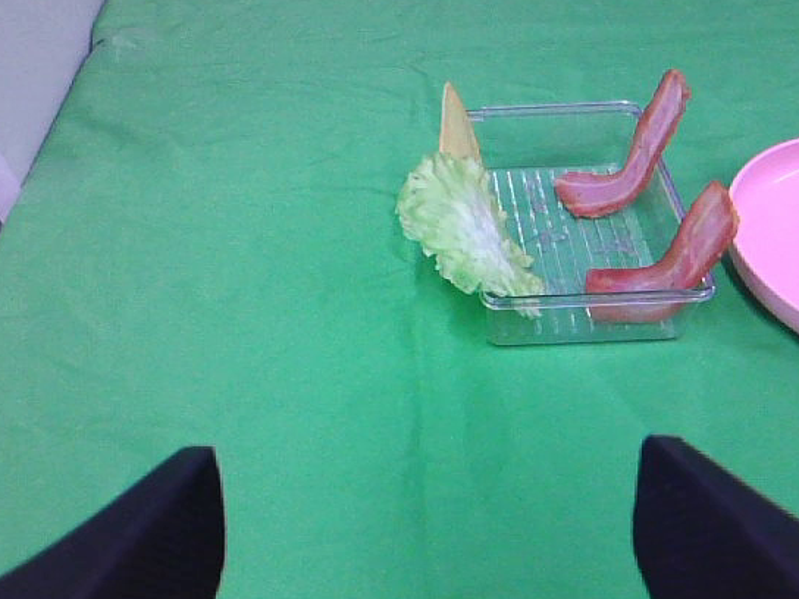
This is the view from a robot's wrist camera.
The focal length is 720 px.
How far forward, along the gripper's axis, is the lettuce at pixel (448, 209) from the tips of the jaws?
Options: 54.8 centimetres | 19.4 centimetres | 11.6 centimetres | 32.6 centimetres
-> 32.6 centimetres
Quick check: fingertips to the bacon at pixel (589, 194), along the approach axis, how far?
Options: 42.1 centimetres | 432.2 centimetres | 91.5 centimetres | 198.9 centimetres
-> 42.1 centimetres
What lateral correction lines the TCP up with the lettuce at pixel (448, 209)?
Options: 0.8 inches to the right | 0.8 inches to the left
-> 0.8 inches to the right
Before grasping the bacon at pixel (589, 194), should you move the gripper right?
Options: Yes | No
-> Yes
